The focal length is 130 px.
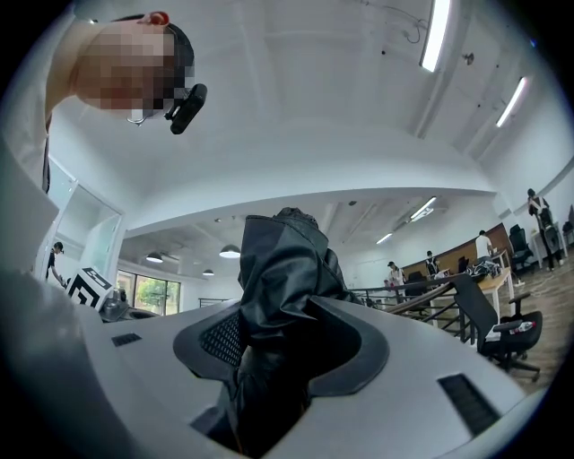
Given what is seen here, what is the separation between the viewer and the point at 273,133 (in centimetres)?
191.5

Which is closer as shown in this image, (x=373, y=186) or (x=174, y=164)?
(x=373, y=186)

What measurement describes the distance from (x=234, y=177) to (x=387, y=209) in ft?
15.545

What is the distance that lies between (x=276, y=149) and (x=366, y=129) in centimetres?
164.0

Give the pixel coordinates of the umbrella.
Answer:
[282, 270]

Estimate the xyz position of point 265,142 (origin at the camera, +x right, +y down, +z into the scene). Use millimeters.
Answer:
(-324, -1300, 1821)

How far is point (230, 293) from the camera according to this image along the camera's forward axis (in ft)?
20.555

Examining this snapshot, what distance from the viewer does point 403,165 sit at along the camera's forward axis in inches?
56.59

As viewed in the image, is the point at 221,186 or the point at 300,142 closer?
the point at 221,186

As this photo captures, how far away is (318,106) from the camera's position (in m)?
1.730

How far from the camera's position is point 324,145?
5.515 feet

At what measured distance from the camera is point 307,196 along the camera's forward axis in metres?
1.365

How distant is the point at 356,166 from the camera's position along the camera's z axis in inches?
57.62

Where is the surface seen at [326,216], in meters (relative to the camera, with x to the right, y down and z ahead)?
(1.363, -0.448, 4.487)

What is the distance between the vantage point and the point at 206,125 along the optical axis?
1.728 metres

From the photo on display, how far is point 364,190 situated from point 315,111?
65.41 inches

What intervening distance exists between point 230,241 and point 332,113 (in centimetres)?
512.9

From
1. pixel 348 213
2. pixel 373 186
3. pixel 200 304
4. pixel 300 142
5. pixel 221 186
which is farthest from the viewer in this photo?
pixel 200 304
